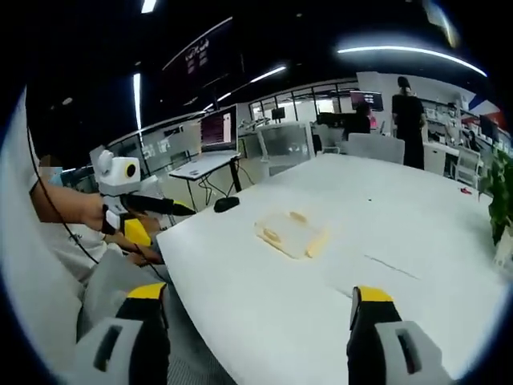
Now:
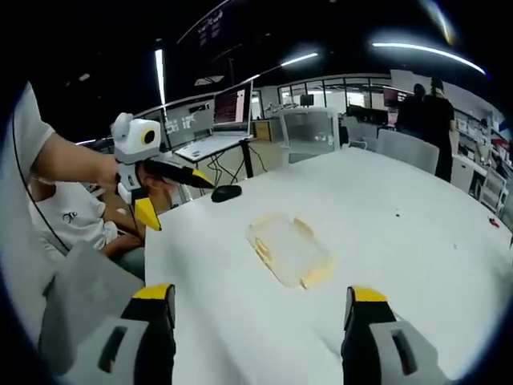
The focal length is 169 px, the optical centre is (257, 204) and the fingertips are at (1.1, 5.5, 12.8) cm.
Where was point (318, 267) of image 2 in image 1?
[317, 242]
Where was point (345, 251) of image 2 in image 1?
[334, 229]
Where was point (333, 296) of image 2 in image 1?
[332, 259]
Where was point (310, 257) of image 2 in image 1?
[309, 236]
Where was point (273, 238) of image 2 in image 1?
[278, 227]
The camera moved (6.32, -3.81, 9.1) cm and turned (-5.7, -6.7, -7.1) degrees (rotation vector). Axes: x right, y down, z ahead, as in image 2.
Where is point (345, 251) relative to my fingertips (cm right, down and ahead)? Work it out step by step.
Same point in image 1: (334, 229)
Lens distortion: too large to triangulate
Depth ≈ 28.2 cm
Right of the camera ≈ 16.6 cm
Down from the camera ≈ 8.9 cm
From the fingertips = (right, down, depth) - fingertips = (16.6, 8.9, 28.2) - (1.1, 5.5, 12.8) = (15.5, 3.4, 15.4) cm
Is that point where the fingertips would close? no
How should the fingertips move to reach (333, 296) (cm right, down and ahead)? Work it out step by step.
Same point in image 1: (332, 259)
Lens distortion: too large to triangulate
Depth ≈ 21.2 cm
Right of the camera ≈ 11.5 cm
Down from the camera ≈ 14.1 cm
From the fingertips = (right, down, depth) - fingertips = (11.5, 14.1, 21.2) - (1.1, 5.5, 12.8) = (10.4, 8.6, 8.4) cm
Is that point where the fingertips would close? no
